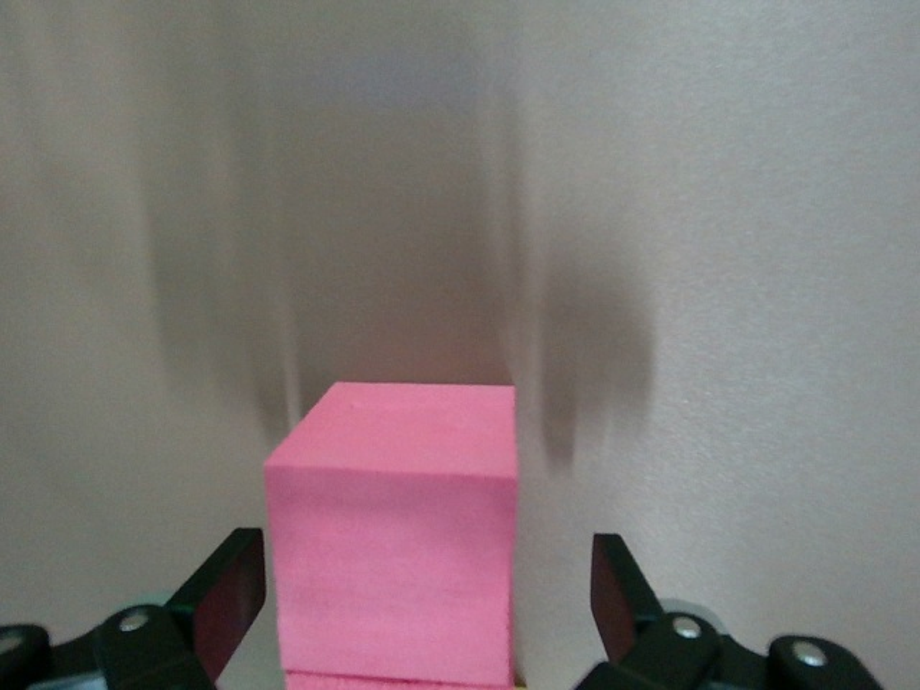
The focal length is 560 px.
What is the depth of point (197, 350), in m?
0.19
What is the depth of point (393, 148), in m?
0.16
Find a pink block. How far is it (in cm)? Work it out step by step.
Position in the image: (391, 485)
Edge pixels: (271, 531), (513, 536)
Span in the image = √((513 − 271)² + (536 − 531)²) = 242 px
Physical span ≈ 5.7 cm
Distance = focal length × physical span ÷ span in the image = 560 × 5.7 ÷ 242 = 13.2 cm
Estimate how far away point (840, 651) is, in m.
0.10
